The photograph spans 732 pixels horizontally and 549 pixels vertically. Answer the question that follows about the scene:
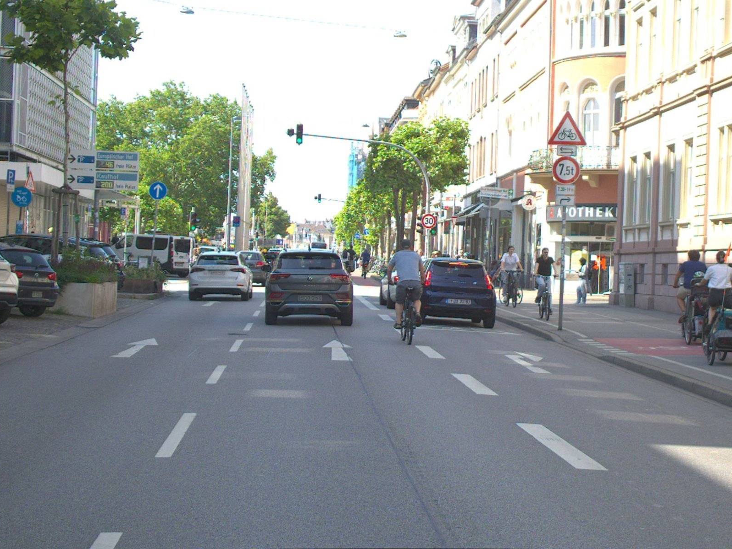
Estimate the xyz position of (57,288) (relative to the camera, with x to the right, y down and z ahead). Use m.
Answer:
(-6.03, 0.28, 30.80)

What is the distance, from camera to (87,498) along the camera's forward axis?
31.9 ft

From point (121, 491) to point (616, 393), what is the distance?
1017 cm

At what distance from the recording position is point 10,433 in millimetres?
12876

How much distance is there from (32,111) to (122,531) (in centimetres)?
6303

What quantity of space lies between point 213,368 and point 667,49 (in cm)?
3100

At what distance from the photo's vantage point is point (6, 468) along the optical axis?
35.9 ft

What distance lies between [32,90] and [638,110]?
30303 millimetres

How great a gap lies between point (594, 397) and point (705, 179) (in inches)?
1015

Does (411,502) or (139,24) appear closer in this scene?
(411,502)

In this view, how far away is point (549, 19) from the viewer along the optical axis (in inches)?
2811

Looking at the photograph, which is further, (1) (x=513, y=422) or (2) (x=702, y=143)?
(2) (x=702, y=143)

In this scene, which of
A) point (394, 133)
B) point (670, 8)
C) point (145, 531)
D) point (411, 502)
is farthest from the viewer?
point (394, 133)

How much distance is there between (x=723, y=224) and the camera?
3967cm

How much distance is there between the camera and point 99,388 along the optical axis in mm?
16963

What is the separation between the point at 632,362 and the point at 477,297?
9.77m

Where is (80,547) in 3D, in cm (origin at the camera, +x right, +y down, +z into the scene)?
(-147, 139, 808)

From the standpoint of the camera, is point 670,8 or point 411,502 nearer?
point 411,502

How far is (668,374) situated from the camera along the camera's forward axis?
22.2m

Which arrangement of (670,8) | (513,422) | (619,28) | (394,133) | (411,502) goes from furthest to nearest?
(394,133) → (619,28) → (670,8) → (513,422) → (411,502)

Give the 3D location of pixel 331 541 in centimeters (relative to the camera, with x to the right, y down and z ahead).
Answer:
(-18, 140, 828)

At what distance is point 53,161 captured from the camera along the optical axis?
6618 cm

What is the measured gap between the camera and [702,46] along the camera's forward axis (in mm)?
42780
